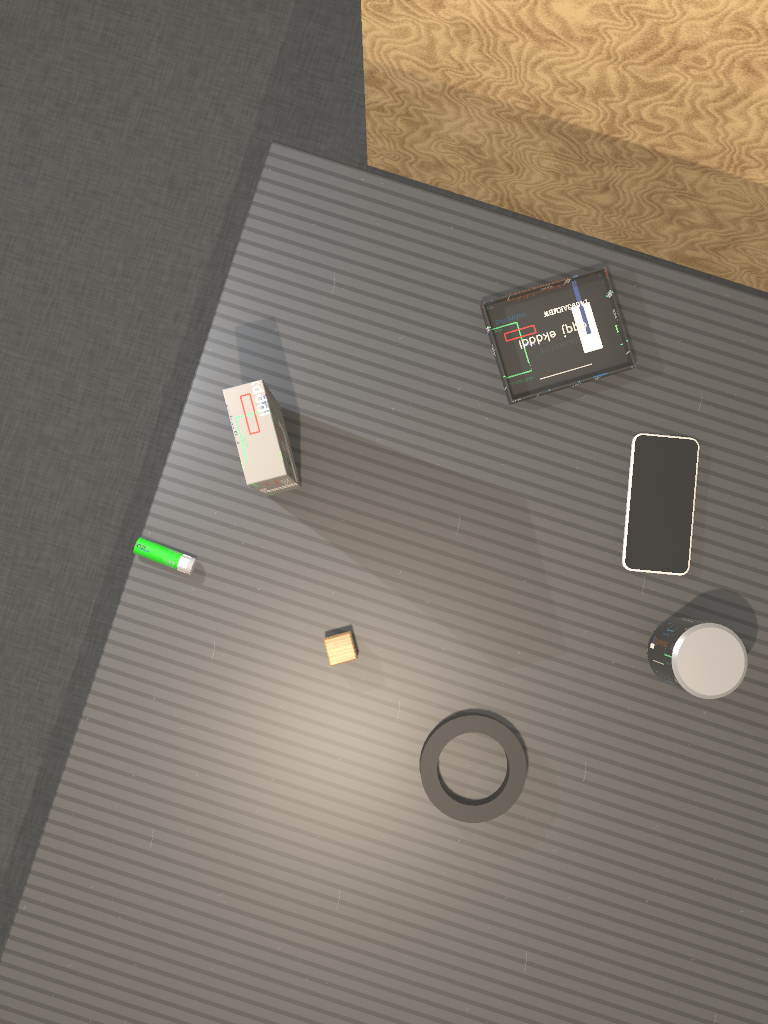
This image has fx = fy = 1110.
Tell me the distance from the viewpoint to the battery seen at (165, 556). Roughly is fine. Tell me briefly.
Measured from the camera, the battery seen at (165, 556) is 46 inches away.
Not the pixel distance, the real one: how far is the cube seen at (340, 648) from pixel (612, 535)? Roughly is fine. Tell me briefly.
The segment joining the cube seen at (340, 648) and pixel (612, 535) has a length of 12 inches.
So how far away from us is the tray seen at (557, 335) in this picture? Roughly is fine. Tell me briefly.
Seen from the camera, the tray seen at (557, 335) lies at a depth of 47 inches.
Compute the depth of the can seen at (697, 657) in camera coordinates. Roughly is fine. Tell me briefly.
The estimated depth of the can seen at (697, 657) from the camera is 42 inches.
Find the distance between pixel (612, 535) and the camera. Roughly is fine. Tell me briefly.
Measured from the camera, pixel (612, 535) is 47 inches away.
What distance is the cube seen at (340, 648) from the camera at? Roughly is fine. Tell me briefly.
In this image, the depth of the cube seen at (340, 648) is roughly 46 inches.
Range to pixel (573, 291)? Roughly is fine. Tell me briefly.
Pixel (573, 291) appears at a camera distance of 47 inches.
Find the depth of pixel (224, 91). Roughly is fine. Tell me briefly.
Looking through the camera, pixel (224, 91) is about 86 inches away.
